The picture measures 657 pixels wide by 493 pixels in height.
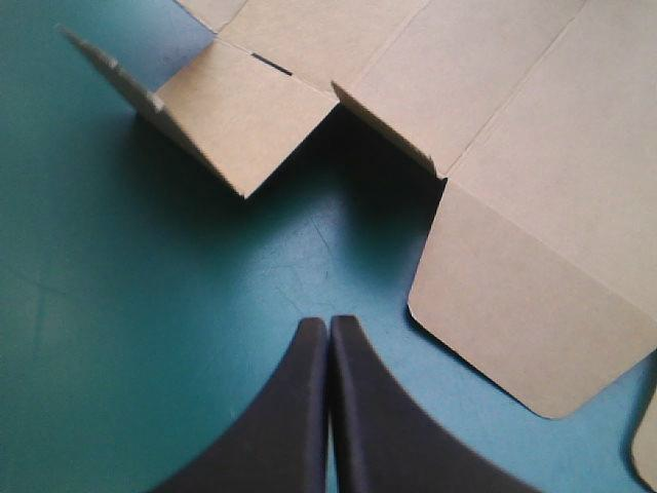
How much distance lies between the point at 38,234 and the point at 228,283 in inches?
6.34

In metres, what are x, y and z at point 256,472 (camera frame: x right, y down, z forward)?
(-0.008, 0.030, 0.062)

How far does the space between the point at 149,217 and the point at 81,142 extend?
10.9 cm

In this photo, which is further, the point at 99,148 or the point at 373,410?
the point at 99,148

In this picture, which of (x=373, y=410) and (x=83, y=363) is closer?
(x=373, y=410)

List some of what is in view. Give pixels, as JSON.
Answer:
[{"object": "box", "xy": [513, 154]}]

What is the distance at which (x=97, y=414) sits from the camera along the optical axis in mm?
333

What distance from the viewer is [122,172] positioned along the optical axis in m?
0.43

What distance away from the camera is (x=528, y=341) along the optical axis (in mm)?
347

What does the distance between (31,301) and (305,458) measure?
0.38m

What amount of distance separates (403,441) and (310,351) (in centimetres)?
3.2

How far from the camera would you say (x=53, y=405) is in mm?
336

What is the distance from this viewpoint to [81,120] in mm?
467

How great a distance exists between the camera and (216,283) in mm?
379

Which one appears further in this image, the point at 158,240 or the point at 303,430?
the point at 158,240

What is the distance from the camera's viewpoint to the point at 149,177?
428 millimetres

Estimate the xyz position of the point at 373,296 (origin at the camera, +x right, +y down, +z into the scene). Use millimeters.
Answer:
(36, 55, 372)

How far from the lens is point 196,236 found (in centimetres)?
39.8
